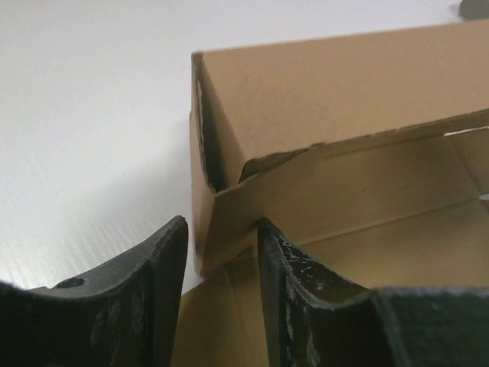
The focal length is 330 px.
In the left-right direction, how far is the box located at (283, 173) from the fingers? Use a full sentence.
Measured left/right from the fingertips, the box located at (283, 173) sits 2.2 centimeters right.

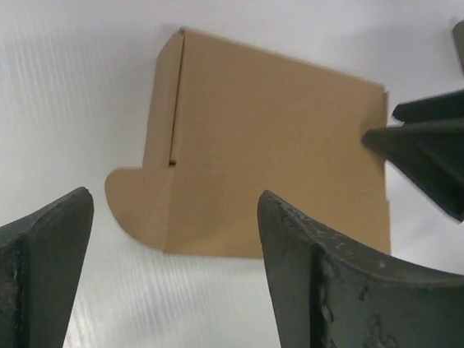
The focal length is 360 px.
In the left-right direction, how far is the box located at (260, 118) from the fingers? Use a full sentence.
Measured left/right from the fingertips, the box located at (260, 118) sits 5.2 centimeters right.

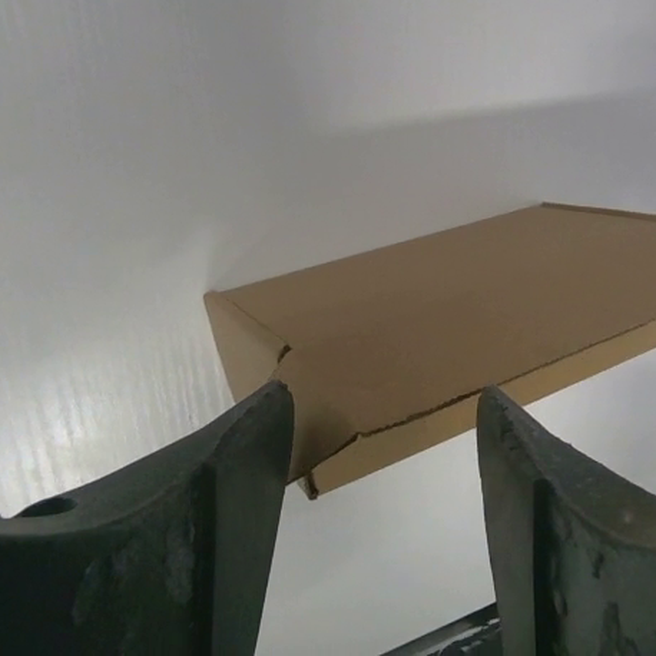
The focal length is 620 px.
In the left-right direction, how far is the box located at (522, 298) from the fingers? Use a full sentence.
Measured left/right from the fingertips, the box located at (522, 298) sits 4.4 centimeters right.

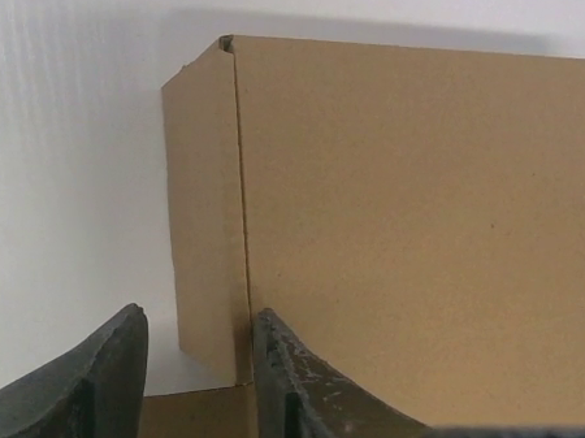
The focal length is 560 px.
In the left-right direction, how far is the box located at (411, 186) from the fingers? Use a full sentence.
Measured left/right from the fingertips, the box located at (411, 186) sits 6.2 centimeters right.

